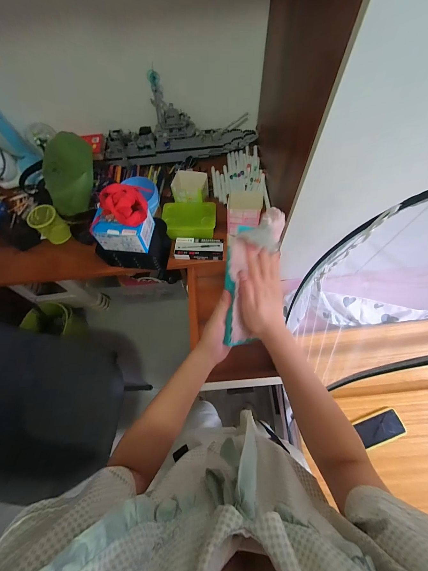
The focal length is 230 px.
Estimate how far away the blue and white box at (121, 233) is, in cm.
64.3
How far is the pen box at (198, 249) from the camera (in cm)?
74.4
